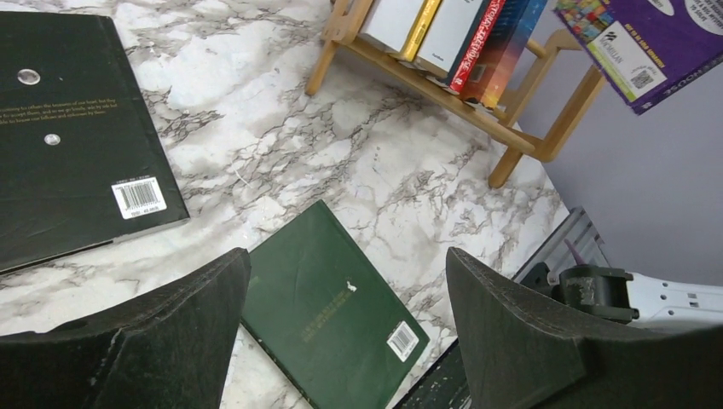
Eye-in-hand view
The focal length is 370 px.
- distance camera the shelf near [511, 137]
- That's 21.3 in.
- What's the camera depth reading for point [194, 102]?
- Close to 15.6 in.
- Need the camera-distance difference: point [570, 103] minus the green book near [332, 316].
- Point [570, 103] is 5.7 in farther back.
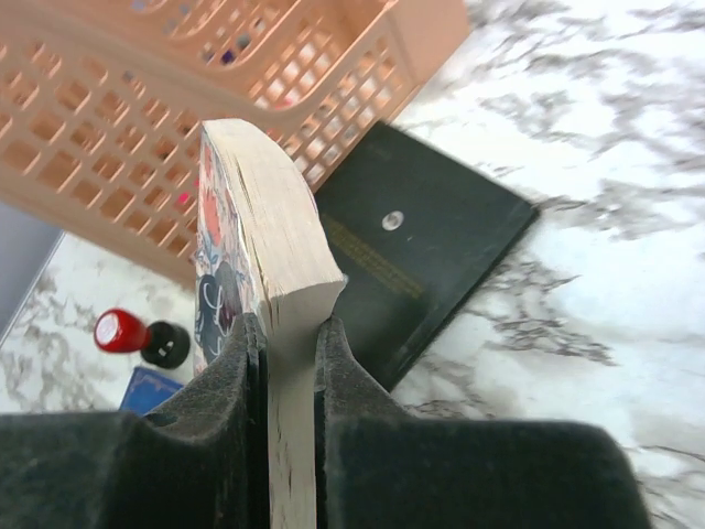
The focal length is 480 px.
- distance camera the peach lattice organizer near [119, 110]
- That's 10.0 in.
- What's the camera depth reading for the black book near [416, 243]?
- Close to 13.7 in.
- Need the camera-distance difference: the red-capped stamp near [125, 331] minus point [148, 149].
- The red-capped stamp near [125, 331] is 2.9 in farther back.
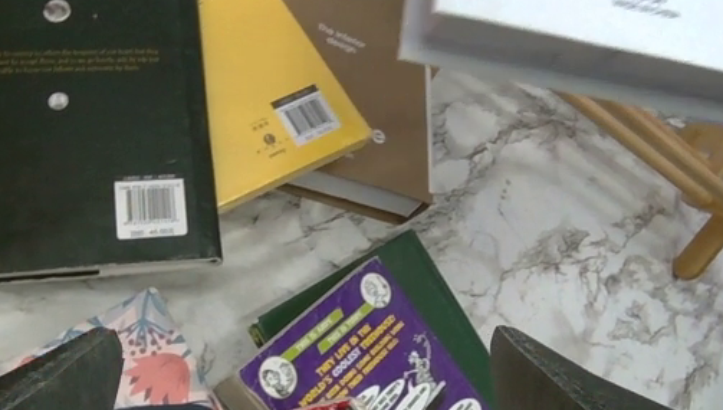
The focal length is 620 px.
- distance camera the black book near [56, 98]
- That's 13.0 in.
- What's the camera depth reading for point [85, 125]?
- Close to 12.9 in.
